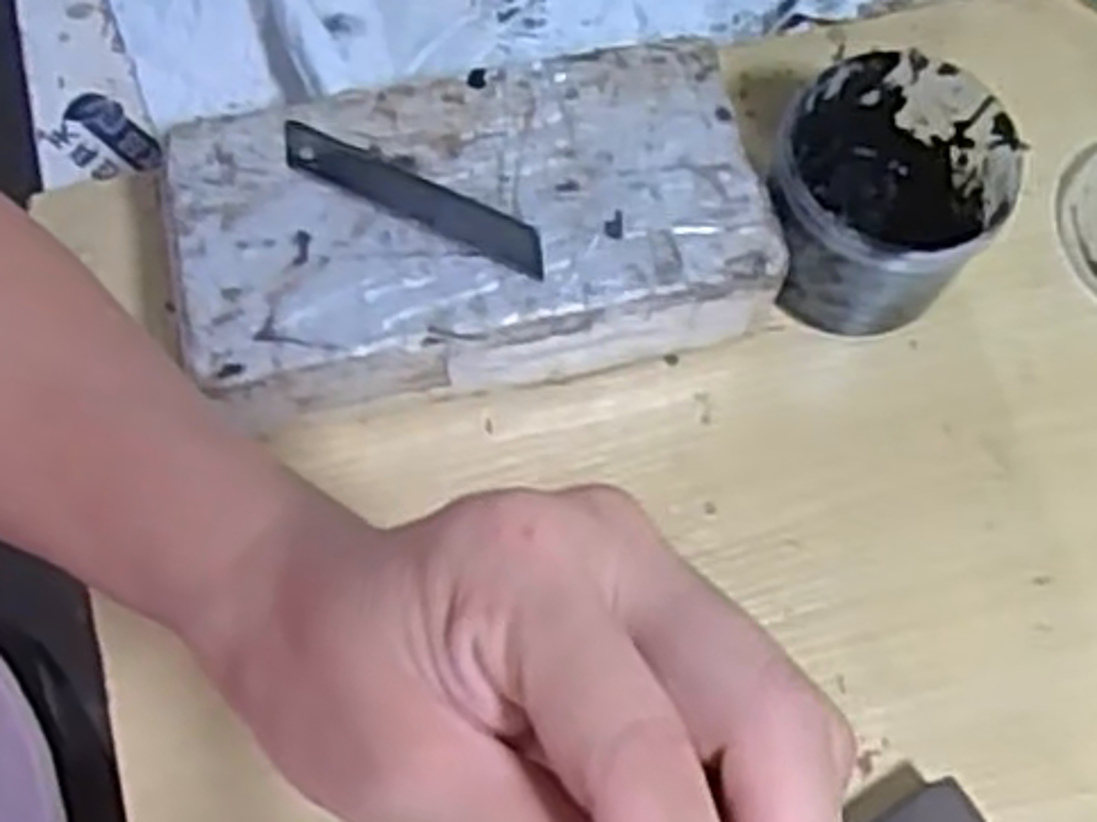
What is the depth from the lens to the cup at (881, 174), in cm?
52.2
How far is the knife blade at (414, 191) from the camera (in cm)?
48.6
